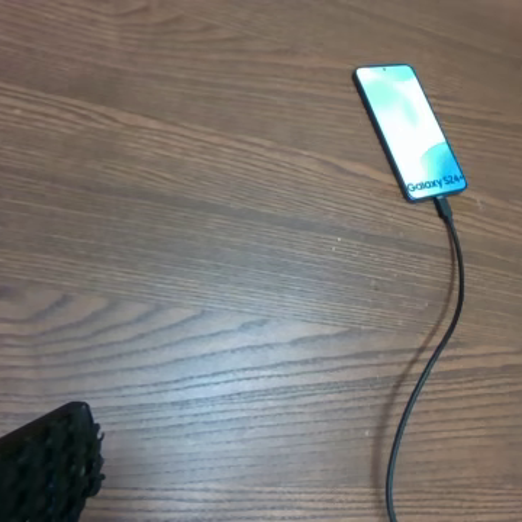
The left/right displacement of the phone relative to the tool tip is 4.0 inches to the right.
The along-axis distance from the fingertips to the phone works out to 15.6 inches.
